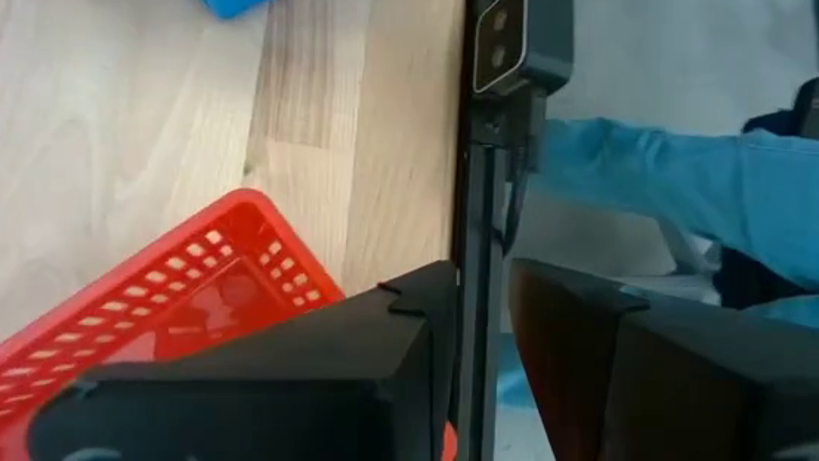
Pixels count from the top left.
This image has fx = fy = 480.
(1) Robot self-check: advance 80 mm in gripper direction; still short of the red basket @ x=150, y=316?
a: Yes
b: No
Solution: b
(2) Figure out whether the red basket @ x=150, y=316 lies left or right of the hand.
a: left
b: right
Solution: a
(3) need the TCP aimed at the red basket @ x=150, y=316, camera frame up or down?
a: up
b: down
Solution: b
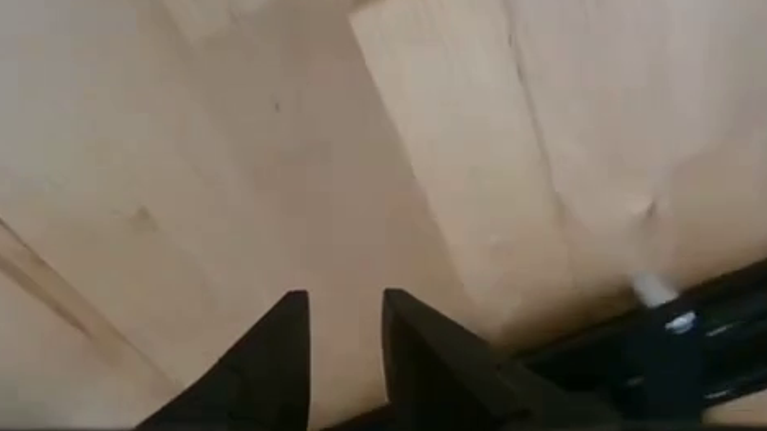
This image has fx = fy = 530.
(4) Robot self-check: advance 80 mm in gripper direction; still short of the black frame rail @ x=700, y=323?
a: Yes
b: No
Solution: a
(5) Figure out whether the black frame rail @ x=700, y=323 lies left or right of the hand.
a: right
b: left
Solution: a
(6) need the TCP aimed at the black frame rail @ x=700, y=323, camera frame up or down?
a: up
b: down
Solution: b
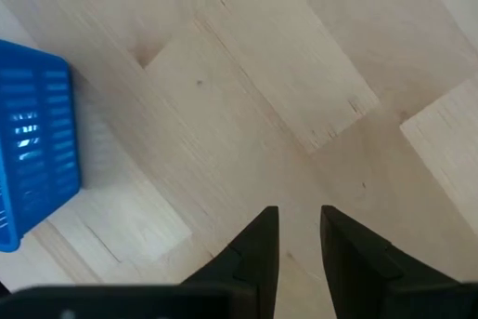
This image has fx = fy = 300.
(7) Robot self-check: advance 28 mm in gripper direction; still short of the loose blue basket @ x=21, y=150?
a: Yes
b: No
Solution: a
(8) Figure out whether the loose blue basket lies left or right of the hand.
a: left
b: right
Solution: a
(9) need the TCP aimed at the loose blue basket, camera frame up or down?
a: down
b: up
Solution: b
